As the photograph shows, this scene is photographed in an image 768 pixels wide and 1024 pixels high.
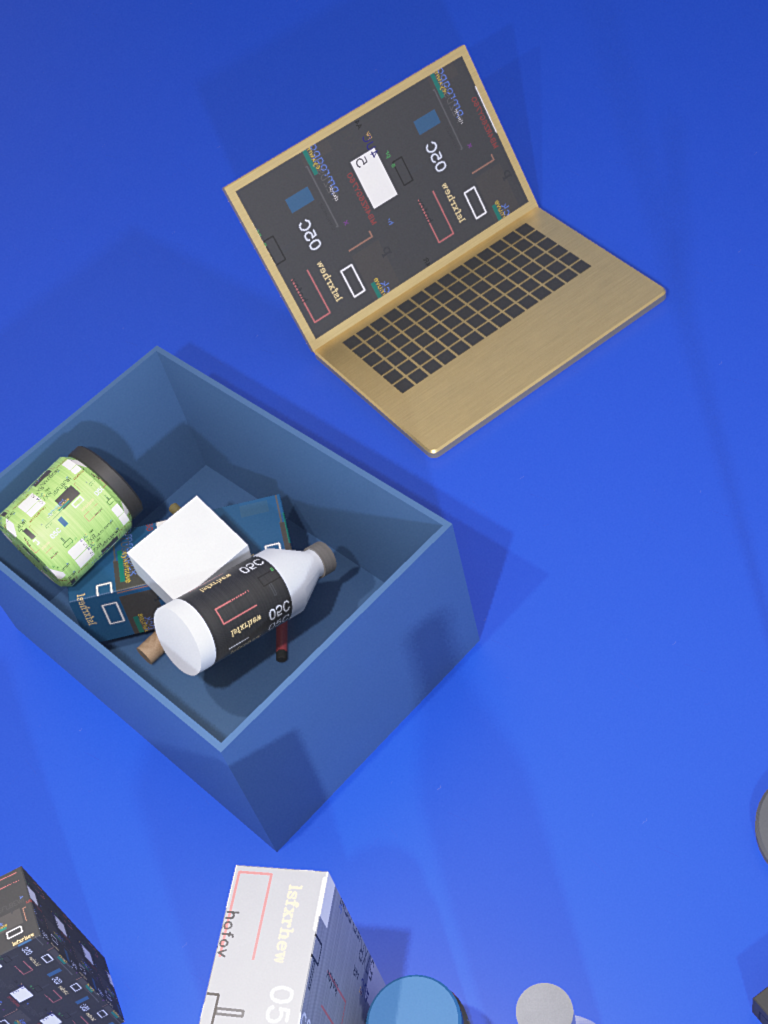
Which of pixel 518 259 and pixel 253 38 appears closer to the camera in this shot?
pixel 518 259

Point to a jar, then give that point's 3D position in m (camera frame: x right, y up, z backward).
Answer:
(71, 515), at (-0.270, -0.003, -1.172)

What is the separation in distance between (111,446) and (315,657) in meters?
0.385

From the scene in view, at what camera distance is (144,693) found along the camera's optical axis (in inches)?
41.78

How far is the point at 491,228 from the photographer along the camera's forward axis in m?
1.552

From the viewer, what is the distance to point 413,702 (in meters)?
1.184

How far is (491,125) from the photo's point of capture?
153.0cm

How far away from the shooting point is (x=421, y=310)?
58.82 inches

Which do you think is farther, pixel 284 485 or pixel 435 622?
pixel 284 485

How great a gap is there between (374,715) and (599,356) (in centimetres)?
49.1

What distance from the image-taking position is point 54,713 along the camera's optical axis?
1.260 metres

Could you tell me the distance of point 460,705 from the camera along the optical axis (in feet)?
3.886

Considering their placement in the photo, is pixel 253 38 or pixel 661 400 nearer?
pixel 661 400

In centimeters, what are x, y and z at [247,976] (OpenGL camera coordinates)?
(-8.5, -28.9, -84.6)

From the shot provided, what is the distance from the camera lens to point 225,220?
1.683m

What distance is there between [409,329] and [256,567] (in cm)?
43.8

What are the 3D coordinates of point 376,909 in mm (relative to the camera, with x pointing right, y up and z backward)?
(-6, -316, -1081)

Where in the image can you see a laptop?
(431, 258)

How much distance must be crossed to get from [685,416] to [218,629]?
53.2 cm
